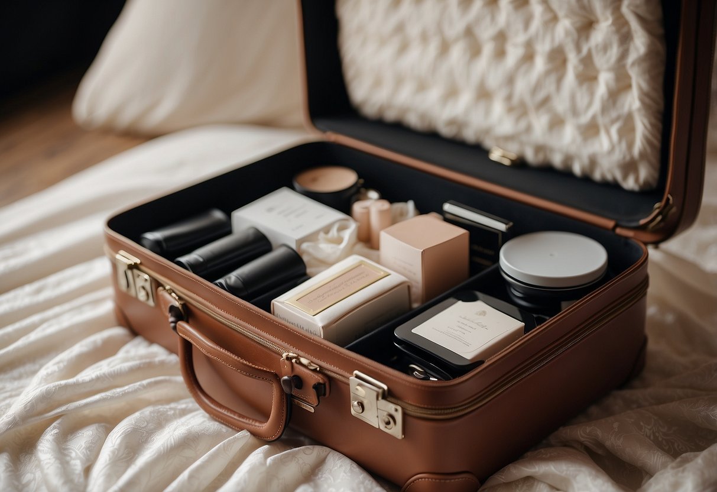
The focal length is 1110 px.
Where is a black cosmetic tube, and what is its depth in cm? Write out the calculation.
Pixel: (226, 253)
Endpoints: (184, 267), (268, 239)
Size in the image = sqrt((268 - 184)**2 + (267 - 239)**2) = 89 px
Physical size ~ 7.1 cm
Depth = focal length * physical size / size in the image = 1110 * 7.1 / 89 = 88.6 cm
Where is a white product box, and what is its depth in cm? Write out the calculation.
Pixel: (286, 217)
Endpoints: (232, 216), (352, 220)
Size in the image = sqrt((352 - 232)**2 + (220 - 216)**2) = 120 px
Physical size ~ 10.1 cm
Depth = focal length * physical size / size in the image = 1110 * 10.1 / 120 = 93.4 cm
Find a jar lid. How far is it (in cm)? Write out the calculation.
Pixel: (554, 259)
Endpoints: (500, 256), (606, 261)
Size in the image = sqrt((606 - 500)**2 + (261 - 256)**2) = 106 px
Physical size ~ 7.9 cm
Depth = focal length * physical size / size in the image = 1110 * 7.9 / 106 = 82.7 cm
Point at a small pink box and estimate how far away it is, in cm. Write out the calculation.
Pixel: (426, 255)
Endpoints: (380, 232), (467, 275)
Size in the image = sqrt((467 - 380)**2 + (275 - 232)**2) = 97 px
Physical size ~ 7.6 cm
Depth = focal length * physical size / size in the image = 1110 * 7.6 / 97 = 87.0 cm
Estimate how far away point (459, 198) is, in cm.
94.7
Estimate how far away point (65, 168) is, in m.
1.175
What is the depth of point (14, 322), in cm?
92.7
